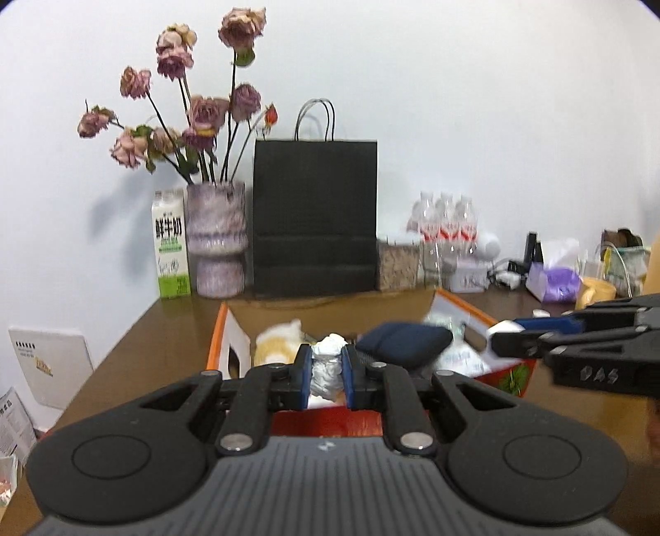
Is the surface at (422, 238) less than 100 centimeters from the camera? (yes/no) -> Yes.
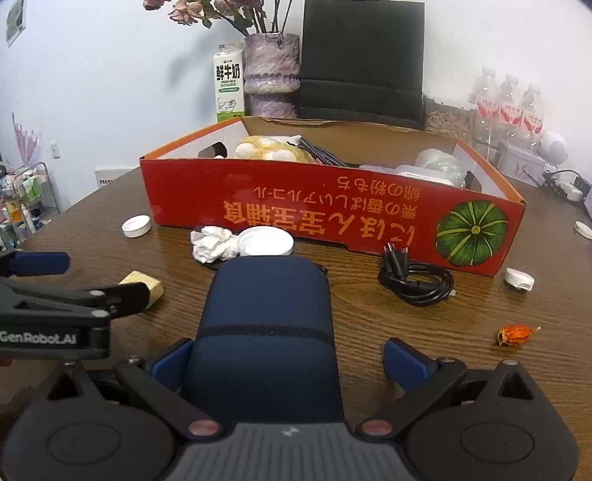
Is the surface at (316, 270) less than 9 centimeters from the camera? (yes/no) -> No.
